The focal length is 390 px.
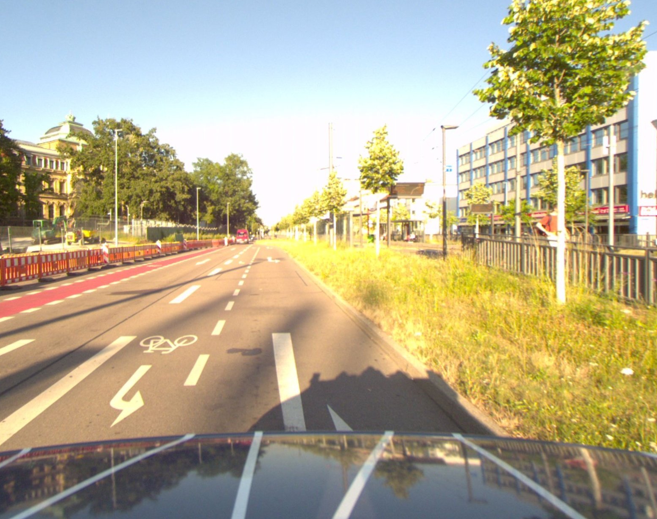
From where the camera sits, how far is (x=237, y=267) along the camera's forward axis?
730 inches

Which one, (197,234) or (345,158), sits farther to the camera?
(197,234)

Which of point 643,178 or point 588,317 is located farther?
point 643,178

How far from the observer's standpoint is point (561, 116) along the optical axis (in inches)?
256

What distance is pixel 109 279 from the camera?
1441 centimetres

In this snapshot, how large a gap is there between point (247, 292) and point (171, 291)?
97.2 inches

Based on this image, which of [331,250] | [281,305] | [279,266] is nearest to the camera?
[281,305]

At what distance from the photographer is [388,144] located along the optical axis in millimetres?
16064

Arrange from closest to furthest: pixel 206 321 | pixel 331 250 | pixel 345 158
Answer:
pixel 206 321 → pixel 331 250 → pixel 345 158

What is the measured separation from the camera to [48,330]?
645cm

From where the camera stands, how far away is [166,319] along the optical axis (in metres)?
7.38

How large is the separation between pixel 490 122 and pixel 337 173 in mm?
20001

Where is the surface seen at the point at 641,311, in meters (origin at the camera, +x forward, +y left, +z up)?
(6.97, -4.66, -0.76)

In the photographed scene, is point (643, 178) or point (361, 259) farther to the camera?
point (643, 178)

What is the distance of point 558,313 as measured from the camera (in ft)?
21.3

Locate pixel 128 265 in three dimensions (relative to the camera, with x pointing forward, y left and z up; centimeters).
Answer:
(2158, 1221, -38)

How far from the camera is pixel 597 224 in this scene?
50.3 metres

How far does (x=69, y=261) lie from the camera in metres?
15.5

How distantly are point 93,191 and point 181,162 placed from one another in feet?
62.5

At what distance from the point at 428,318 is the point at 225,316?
12.6 ft

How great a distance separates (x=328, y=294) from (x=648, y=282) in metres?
5.60

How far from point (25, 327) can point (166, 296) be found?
377 centimetres

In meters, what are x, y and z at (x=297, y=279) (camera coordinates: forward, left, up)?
(13.69, 1.21, -0.70)
